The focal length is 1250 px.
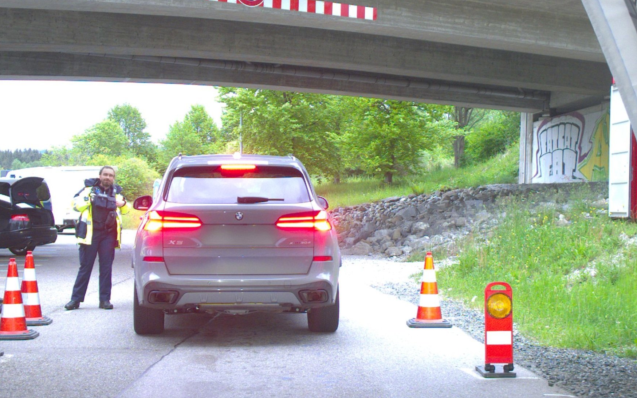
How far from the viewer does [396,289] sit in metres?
18.4

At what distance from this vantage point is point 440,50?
32.9m

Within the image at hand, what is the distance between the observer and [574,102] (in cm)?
4020

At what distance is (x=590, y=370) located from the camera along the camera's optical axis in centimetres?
1014

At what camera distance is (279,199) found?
11742 mm

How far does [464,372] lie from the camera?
9.95 meters

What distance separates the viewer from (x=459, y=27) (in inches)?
1048

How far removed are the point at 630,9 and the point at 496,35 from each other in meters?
16.4

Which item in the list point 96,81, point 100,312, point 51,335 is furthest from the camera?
point 96,81

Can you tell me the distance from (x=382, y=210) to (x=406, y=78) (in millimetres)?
4558

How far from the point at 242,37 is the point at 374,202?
45.8 feet

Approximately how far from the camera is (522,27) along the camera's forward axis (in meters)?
27.5

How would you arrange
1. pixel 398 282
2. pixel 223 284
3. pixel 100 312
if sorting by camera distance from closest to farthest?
pixel 223 284, pixel 100 312, pixel 398 282

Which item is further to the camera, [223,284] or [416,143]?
[416,143]

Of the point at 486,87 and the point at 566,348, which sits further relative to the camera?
the point at 486,87

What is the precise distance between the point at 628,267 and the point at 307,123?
36454 mm

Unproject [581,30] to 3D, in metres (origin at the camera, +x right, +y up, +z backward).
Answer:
(6.02, 3.83, -28.57)

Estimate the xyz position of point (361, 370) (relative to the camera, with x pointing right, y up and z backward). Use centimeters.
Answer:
(34, -136, -1000)

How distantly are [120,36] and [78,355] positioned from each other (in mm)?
17920

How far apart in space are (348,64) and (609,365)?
21.7m

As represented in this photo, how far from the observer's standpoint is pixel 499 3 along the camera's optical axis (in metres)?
27.1

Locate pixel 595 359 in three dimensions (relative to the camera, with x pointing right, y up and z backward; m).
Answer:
(2.08, -1.20, -9.35)
